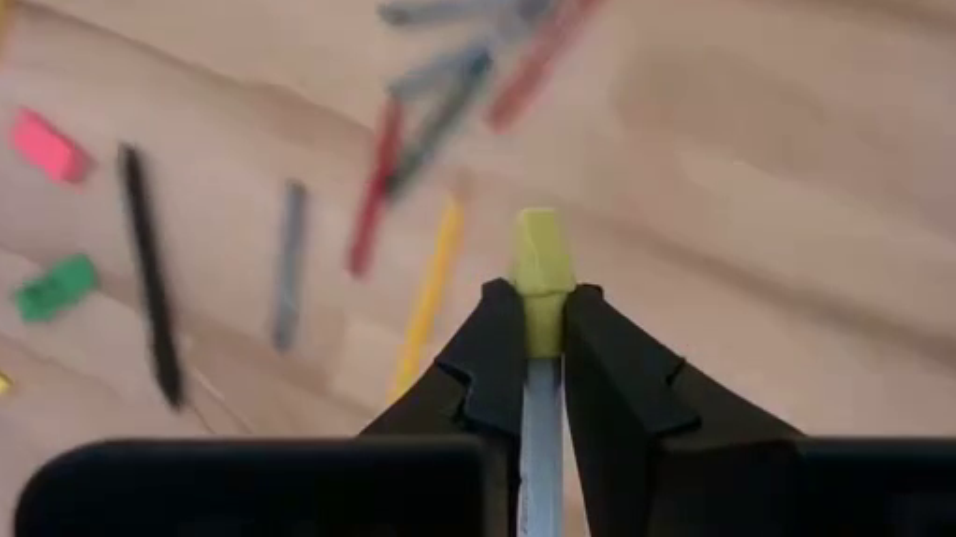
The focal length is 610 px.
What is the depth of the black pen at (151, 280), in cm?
33.4
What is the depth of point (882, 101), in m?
0.266
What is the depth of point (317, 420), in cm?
31.5
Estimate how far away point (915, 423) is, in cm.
26.7
